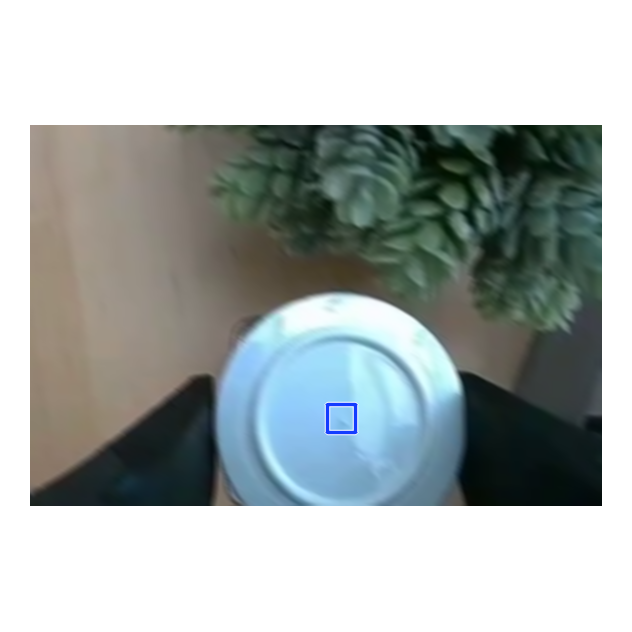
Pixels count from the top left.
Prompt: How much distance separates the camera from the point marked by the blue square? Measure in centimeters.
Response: 9.3 centimeters

